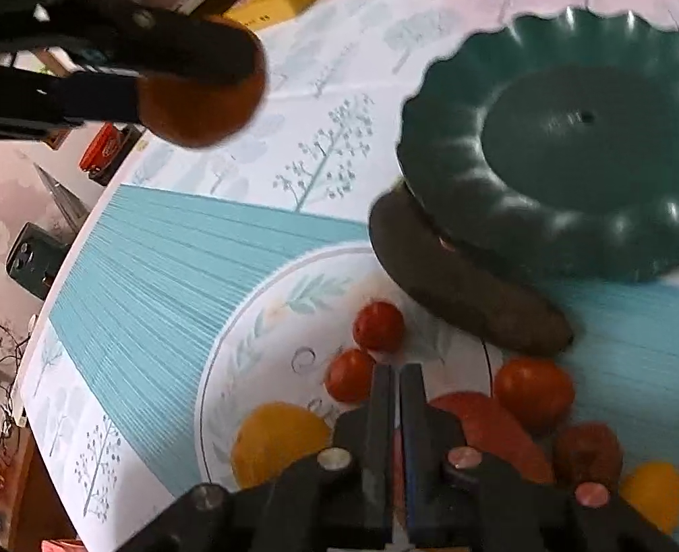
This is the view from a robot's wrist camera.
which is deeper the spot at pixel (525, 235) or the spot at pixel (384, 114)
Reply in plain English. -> As for the spot at pixel (525, 235) and the spot at pixel (384, 114), the farther away is the spot at pixel (384, 114).
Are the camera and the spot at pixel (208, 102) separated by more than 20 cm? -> no
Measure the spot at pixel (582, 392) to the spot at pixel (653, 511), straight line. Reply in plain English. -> Measured in 3D, the distance from the spot at pixel (582, 392) to the spot at pixel (653, 511) is 6.8 cm.
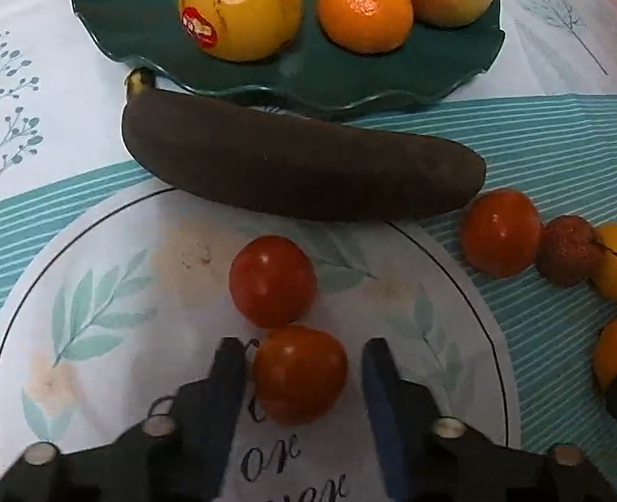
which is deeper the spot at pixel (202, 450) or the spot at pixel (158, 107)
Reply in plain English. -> As for the spot at pixel (202, 450) and the spot at pixel (158, 107), the farther away is the spot at pixel (158, 107).
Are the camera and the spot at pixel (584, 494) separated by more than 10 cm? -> no
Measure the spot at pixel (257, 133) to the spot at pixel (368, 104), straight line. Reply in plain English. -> Measured in 3D, the distance from the spot at pixel (257, 133) to the spot at pixel (368, 104) is 4.6 cm.
